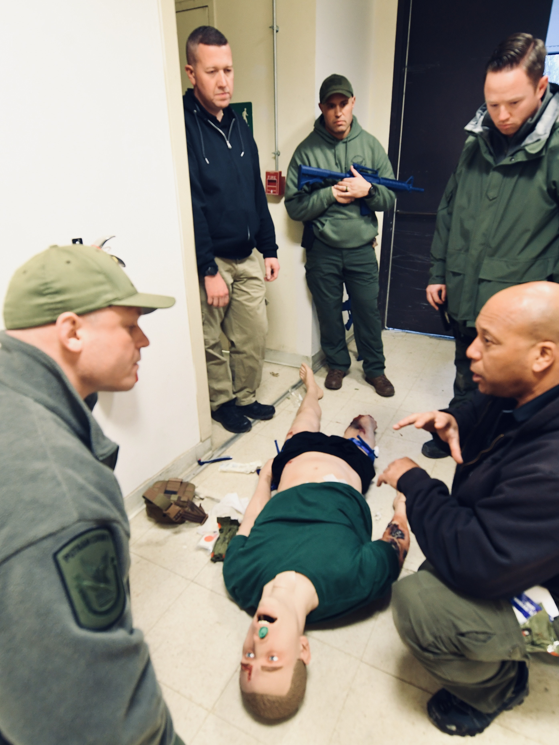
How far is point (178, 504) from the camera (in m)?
1.84
